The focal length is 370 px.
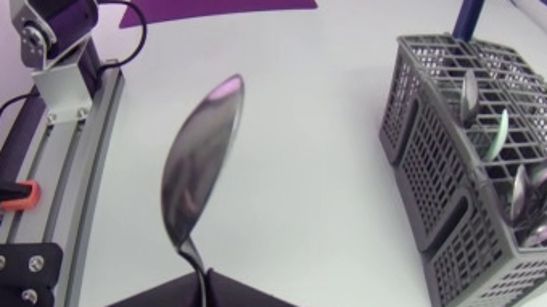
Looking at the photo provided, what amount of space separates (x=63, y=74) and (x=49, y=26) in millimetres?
62

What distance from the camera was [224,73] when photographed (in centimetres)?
46.9

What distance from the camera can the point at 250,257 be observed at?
0.291 m

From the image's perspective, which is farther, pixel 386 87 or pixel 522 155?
pixel 386 87

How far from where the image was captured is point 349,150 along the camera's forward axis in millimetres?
376

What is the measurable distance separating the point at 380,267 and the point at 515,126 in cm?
15.9

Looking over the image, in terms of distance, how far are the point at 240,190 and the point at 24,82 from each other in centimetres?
177.2

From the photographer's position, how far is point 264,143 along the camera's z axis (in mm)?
381

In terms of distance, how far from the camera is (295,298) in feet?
0.880

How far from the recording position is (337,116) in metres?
0.411

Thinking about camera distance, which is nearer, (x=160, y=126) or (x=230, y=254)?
(x=230, y=254)

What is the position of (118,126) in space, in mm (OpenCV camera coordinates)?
(-181, -34, 402)

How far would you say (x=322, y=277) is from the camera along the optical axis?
0.921ft

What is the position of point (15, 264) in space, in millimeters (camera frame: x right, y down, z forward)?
(-200, 86, 225)

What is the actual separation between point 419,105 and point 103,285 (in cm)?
30.8

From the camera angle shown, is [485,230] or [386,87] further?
[386,87]

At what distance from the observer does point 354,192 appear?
33.9 centimetres
